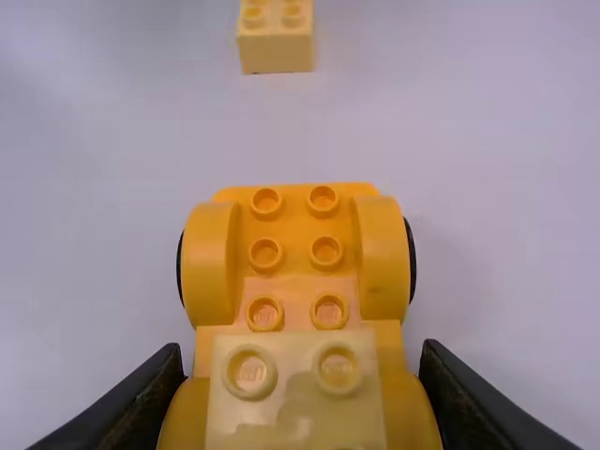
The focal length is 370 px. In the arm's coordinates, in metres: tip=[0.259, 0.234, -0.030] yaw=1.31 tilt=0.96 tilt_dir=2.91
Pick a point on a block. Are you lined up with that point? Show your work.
Block: pixel (276, 41)
Where the gripper would land if lowered straight down: (303, 364)
Gap right in the picture ≈ -0.010 m
Gap up in the picture ≈ 0.125 m
Picture right, in the arm's axes = (cos(yaw), sin(yaw)) = (cos(1.31), sin(1.31)) = (0.258, 0.966)
Picture up, in the arm's axes = (-sin(yaw), cos(yaw)) = (-0.966, 0.258)
Move = gap right × picture right + gap up × picture up = -0.010 × (0.258, 0.966) + 0.125 × (-0.966, 0.258) = (-0.123, 0.023) m
New position = tip + move = (0.259, 0.234) + (-0.123, 0.023) = (0.136, 0.257) m
Distance to move = √((-0.123)² + 0.023²) = 0.125 m
Lined up (within 0.02 m)? 0.125 ≥ 0.02, so no
